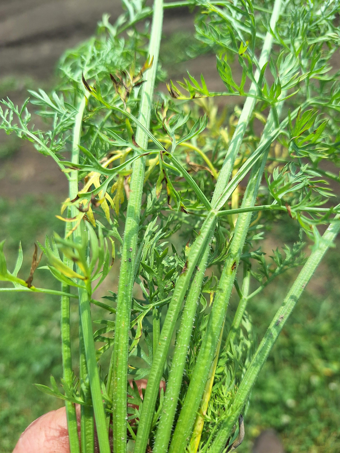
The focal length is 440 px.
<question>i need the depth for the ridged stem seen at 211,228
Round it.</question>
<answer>15 centimetres.</answer>
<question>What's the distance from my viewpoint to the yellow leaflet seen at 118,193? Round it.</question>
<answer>17 centimetres.</answer>
